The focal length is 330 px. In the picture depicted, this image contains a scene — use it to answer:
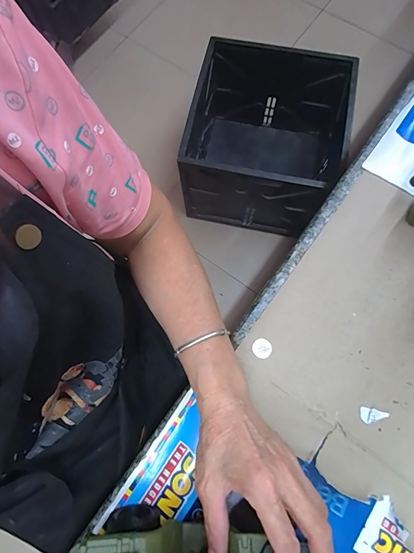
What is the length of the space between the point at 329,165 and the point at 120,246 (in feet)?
2.997

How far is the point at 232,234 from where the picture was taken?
115.2 centimetres

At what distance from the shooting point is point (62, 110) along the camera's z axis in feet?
0.714

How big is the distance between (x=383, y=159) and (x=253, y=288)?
27.78 inches

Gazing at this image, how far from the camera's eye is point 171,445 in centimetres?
33.6

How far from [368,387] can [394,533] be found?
4.99 inches

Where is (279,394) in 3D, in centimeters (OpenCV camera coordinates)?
(7.5, 12.2, 34.5)

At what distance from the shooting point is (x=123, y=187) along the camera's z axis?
28.6cm

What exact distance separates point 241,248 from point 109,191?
2.895 feet

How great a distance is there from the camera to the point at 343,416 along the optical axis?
1.102ft

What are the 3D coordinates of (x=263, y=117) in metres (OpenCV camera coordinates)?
(0.200, -0.562, 1.172)

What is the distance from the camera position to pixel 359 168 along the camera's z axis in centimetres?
41.6

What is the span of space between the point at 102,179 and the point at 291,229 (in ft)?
2.978

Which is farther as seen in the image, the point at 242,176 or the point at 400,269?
the point at 242,176

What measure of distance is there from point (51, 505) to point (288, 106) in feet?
3.875

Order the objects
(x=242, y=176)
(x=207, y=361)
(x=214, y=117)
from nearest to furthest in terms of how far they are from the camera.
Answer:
(x=207, y=361)
(x=242, y=176)
(x=214, y=117)

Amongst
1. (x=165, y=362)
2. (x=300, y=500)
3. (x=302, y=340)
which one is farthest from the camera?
(x=165, y=362)

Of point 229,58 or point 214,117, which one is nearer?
point 229,58

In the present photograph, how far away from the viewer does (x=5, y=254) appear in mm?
198

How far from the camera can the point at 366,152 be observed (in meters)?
0.418

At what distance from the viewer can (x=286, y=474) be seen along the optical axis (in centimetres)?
25.9

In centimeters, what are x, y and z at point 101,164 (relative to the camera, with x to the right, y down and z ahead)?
(-8.3, -8.8, 26.0)
